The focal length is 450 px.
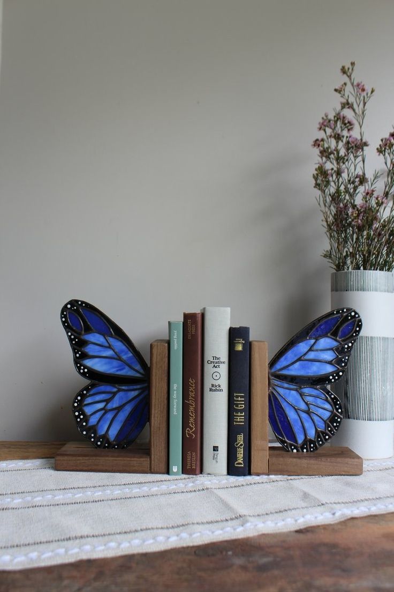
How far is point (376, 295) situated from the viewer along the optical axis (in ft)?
3.11

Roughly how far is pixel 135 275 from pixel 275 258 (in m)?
0.35

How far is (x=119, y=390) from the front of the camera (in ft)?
2.88

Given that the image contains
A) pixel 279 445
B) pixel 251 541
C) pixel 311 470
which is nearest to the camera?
pixel 251 541

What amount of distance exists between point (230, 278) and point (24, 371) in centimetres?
55

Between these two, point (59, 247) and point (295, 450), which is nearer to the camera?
point (295, 450)

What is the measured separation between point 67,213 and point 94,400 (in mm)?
488

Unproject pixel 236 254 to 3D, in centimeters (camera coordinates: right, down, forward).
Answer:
(10, -10, 111)

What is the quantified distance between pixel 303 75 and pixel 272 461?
3.03ft

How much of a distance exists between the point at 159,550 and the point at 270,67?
1.08 metres

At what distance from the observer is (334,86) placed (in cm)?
114

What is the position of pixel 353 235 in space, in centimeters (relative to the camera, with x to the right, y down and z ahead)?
(35, -13, 100)

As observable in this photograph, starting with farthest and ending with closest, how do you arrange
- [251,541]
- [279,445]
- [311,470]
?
[279,445]
[311,470]
[251,541]

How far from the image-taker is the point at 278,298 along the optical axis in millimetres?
1114

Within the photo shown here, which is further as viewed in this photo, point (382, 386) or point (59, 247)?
point (59, 247)

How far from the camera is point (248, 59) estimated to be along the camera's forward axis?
1.13 metres

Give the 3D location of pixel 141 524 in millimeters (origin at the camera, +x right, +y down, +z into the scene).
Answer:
(-77, 315, 623)

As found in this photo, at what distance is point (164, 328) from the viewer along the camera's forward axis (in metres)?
1.10

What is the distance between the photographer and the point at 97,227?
1.11 m

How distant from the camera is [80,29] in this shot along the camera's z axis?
3.69ft

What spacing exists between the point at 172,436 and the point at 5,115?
87 centimetres

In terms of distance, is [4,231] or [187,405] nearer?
[187,405]

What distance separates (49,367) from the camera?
1.09 metres
